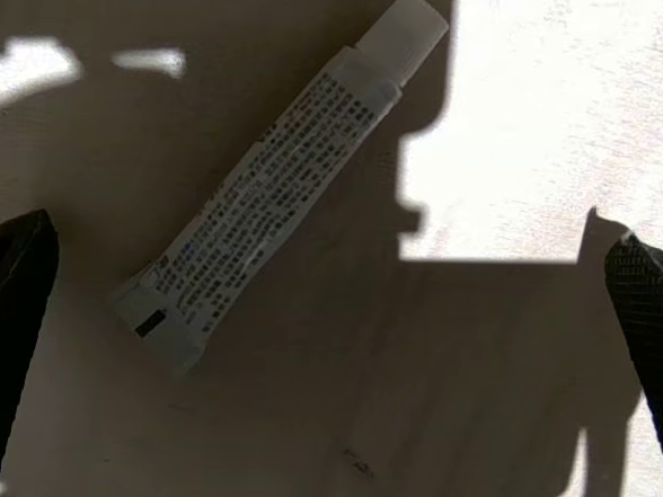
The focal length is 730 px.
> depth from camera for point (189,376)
About 138 millimetres
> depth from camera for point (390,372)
About 142 millimetres
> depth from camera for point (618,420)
About 151 millimetres
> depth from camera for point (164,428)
About 142 millimetres
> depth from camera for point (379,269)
About 135 millimetres
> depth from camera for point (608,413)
About 150 millimetres
